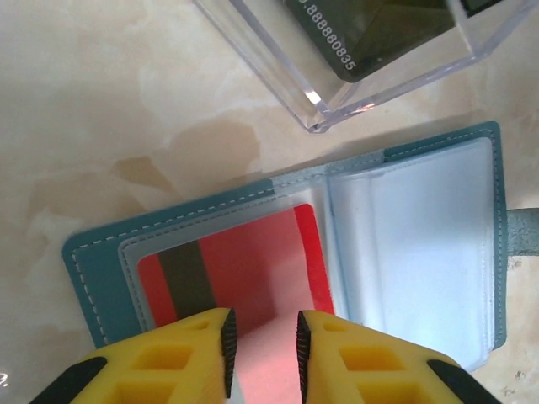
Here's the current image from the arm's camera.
Question: Estimate the straight-line distance from the gripper tips to the strap.
Answer: ~12.4 cm

